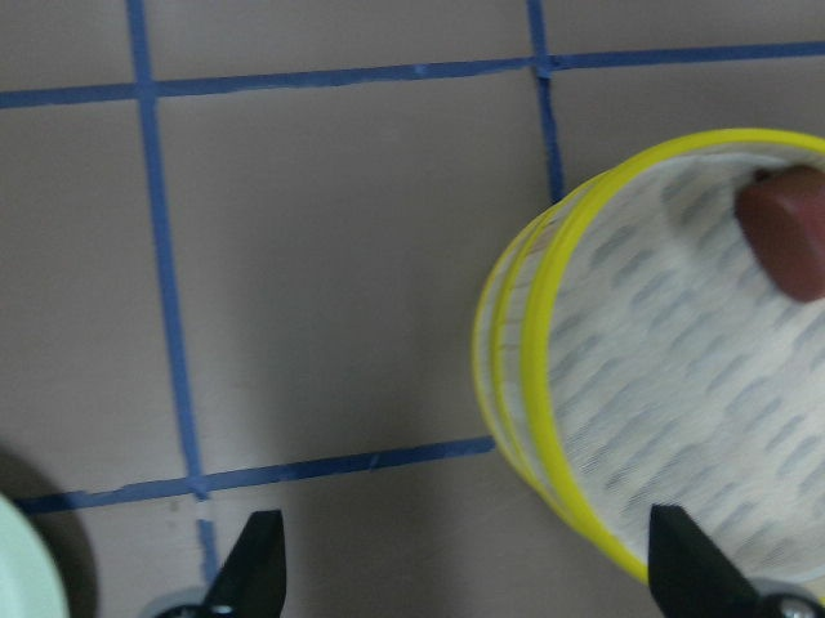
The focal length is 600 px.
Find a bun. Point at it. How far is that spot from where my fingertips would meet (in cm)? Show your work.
Where the fingertips would meet: pixel (462, 525), depth ≈ 16.0 cm
Bun: pixel (789, 233), depth ≈ 33.1 cm
Forward = object depth - fingertip depth = 33.1 - 16.0 = 17.1 cm
Right of the fingertips ≈ 19.5 cm
Down from the fingertips ≈ -10.1 cm
Total distance = sqrt(forward^2 + right^2 + down^2) = sqrt(17.1^2 + 19.5^2 + (-10.1)^2) = 27.8 cm
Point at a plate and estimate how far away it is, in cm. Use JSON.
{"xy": [25, 567], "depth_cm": 35.2}
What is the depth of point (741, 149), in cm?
33.3
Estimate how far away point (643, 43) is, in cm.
39.3
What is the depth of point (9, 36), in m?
0.38
